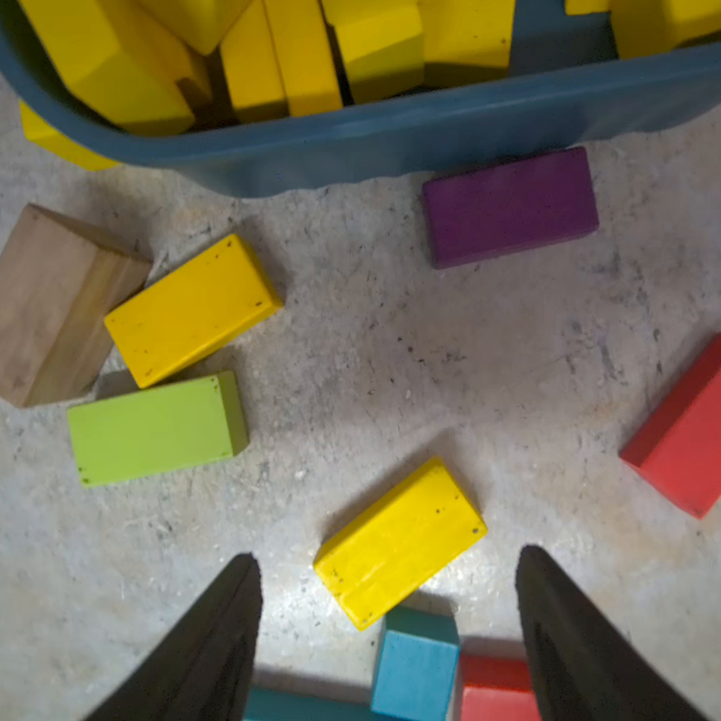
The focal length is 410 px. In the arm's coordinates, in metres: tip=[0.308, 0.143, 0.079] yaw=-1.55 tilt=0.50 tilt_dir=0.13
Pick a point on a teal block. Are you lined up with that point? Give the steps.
Teal block: at (419, 642)
Going straight down, the gripper lands at: (395, 508)
Offset right in the image: about 0.008 m
Offset up in the image: about -0.046 m
Image right, in the arm's axes = (cos(yaw), sin(yaw)) = (cos(-1.55), sin(-1.55)) = (0.021, -1.000)
Image up, in the arm's axes = (-sin(yaw), cos(yaw)) = (1.000, 0.021)
Move = offset right * image right + offset up * image up = 0.008 * (0.021, -1.000) + (-0.046) * (1.000, 0.021) = (-0.046, -0.009) m
Target = tip + move = (0.308, 0.143) + (-0.046, -0.009) = (0.262, 0.134) m
Length of the move = sqrt((-0.046)^2 + (-0.009)^2) = 0.047 m
Lined up (within 0.02 m)? 0.047 >= 0.02, so no
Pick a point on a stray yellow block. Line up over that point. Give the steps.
Stray yellow block: at (423, 524)
Going straight down, the gripper lands at: (395, 508)
Offset right in the image: about 0.010 m
Offset up in the image: about -0.005 m
Image right, in the arm's axes = (cos(yaw), sin(yaw)) = (cos(-1.55), sin(-1.55)) = (0.021, -1.000)
Image up, in the arm's axes = (-sin(yaw), cos(yaw)) = (1.000, 0.021)
Move = offset right * image right + offset up * image up = 0.010 * (0.021, -1.000) + (-0.005) * (1.000, 0.021) = (-0.005, -0.010) m
Target = tip + move = (0.308, 0.143) + (-0.005, -0.010) = (0.303, 0.133) m
Length of the move = sqrt((-0.005)^2 + (-0.010)^2) = 0.011 m
Already lined up (within 0.02 m)? 0.011 < 0.02, so yes
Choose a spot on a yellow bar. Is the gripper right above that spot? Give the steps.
Yellow bar: at (310, 44)
Going straight down, the gripper lands at: (395, 508)
Offset right in the image: about -0.024 m
Offset up in the image: about 0.134 m
Image right, in the arm's axes = (cos(yaw), sin(yaw)) = (cos(-1.55), sin(-1.55)) = (0.021, -1.000)
Image up, in the arm's axes = (-sin(yaw), cos(yaw)) = (1.000, 0.021)
Move = offset right * image right + offset up * image up = -0.024 * (0.021, -1.000) + 0.134 * (1.000, 0.021) = (0.133, 0.027) m
Target = tip + move = (0.308, 0.143) + (0.133, 0.027) = (0.441, 0.170) m
Length of the move = sqrt(0.133^2 + 0.027^2) = 0.136 m
Lined up (within 0.02 m)? 0.136 >= 0.02, so no
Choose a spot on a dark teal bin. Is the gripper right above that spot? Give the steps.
Dark teal bin: at (471, 139)
Going straight down, the gripper lands at: (395, 508)
Offset right in the image: about 0.023 m
Offset up in the image: about 0.114 m
Image right, in the arm's axes = (cos(yaw), sin(yaw)) = (cos(-1.55), sin(-1.55)) = (0.021, -1.000)
Image up, in the arm's axes = (-sin(yaw), cos(yaw)) = (1.000, 0.021)
Move = offset right * image right + offset up * image up = 0.023 * (0.021, -1.000) + 0.114 * (1.000, 0.021) = (0.114, -0.021) m
Target = tip + move = (0.308, 0.143) + (0.114, -0.021) = (0.422, 0.122) m
Length of the move = sqrt(0.114^2 + (-0.021)^2) = 0.116 m
Lined up (within 0.02 m)? 0.116 >= 0.02, so no
